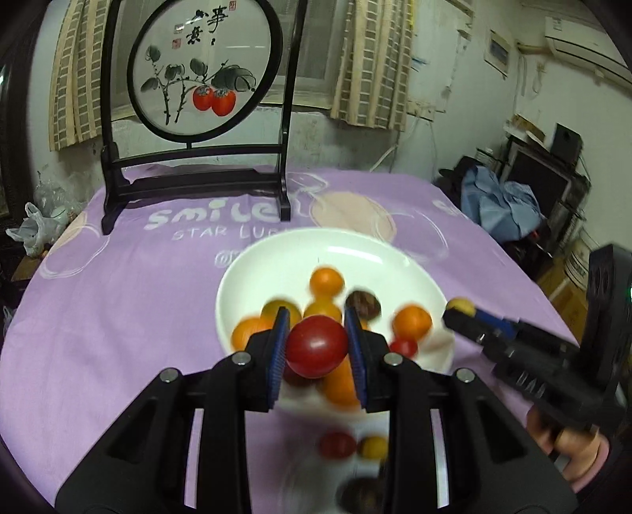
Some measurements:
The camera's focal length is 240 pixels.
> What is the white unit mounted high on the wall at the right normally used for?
Cooling or heating the room
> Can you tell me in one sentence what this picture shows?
A black gripper holds a small red tomato above a white plate of colourful small fruits on a table, with a round painted screen behind it and another gripper reaching in from the right.
> Which is the more faraway one, the spot at <234, 118> or the dark brown fruit at <363, 303>?
the spot at <234, 118>
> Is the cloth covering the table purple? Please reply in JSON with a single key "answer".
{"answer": "yes"}
